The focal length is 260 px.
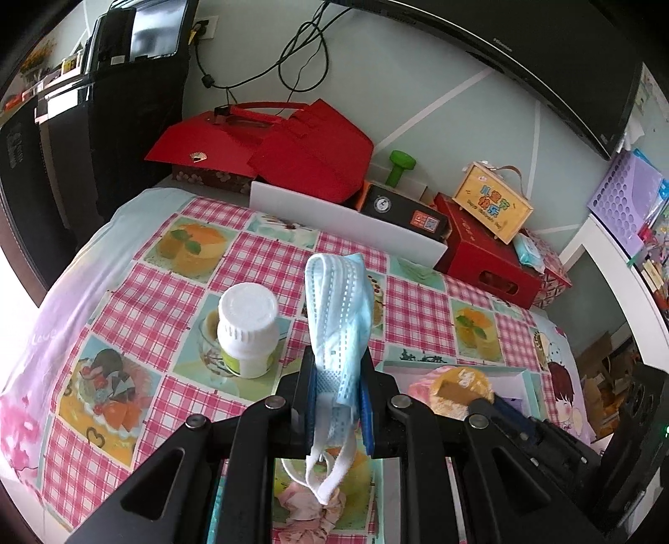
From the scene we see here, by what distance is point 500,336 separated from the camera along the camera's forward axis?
402mm

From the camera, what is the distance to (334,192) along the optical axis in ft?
1.44

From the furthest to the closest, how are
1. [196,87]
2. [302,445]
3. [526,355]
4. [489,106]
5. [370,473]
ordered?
[196,87] → [489,106] → [526,355] → [370,473] → [302,445]

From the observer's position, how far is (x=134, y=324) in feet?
0.77

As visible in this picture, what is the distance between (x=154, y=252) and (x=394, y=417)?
37.4 centimetres

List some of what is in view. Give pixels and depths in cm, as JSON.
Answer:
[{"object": "white bottle", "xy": [247, 331], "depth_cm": 18.3}, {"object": "light blue face mask", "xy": [339, 293], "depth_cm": 10.4}, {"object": "pink scrunchie", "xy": [310, 506], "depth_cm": 14.8}]

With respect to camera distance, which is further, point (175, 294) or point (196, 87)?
point (196, 87)

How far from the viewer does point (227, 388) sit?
0.24 m

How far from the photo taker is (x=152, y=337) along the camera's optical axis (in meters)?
0.24

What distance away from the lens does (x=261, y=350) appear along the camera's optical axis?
0.21m

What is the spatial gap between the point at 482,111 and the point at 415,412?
76.0cm

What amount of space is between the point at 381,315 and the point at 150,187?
2.138 ft

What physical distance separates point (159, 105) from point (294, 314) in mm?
624

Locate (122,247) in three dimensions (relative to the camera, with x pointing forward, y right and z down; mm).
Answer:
(289, -321, -61)

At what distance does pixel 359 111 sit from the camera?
0.56 m

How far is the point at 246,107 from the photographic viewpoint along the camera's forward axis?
463 millimetres

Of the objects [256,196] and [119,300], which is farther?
[256,196]

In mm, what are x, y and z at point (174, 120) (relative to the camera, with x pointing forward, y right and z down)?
(483, -430, -451)
